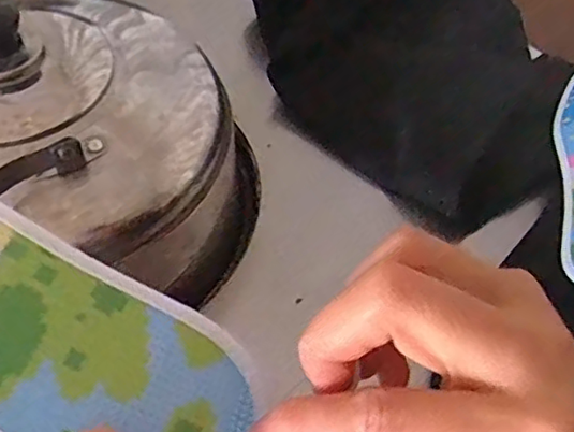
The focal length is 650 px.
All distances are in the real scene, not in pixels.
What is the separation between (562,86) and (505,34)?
2.74 inches

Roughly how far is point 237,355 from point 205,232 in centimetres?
23.4

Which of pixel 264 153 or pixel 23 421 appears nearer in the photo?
pixel 23 421

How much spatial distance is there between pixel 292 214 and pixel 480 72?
201 millimetres

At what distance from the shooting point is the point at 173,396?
0.603 feet

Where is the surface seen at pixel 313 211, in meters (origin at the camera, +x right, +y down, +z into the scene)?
(0.021, -0.003, 0.492)

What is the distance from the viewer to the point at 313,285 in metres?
0.452

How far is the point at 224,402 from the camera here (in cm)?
19.1

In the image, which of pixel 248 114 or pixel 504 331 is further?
pixel 248 114

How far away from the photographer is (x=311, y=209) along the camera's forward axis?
1.619 ft

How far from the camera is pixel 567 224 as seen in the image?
43.9 cm

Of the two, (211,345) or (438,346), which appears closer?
(438,346)

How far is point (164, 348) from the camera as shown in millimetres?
189

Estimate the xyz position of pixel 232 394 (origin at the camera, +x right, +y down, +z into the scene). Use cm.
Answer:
(-1.6, 5.4, 19.4)

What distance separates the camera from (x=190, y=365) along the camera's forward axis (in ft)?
0.623

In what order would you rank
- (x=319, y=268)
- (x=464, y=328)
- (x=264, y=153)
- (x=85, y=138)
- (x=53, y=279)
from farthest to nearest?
(x=264, y=153) → (x=319, y=268) → (x=85, y=138) → (x=53, y=279) → (x=464, y=328)

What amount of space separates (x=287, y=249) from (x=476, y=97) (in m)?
0.205

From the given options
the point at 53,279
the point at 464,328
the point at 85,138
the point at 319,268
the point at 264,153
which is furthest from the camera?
the point at 264,153

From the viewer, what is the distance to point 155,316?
0.192m

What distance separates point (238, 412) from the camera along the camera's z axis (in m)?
0.194

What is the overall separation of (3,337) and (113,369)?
0.093 feet

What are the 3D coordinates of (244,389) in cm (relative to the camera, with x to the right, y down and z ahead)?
(-1.3, 5.3, 19.8)
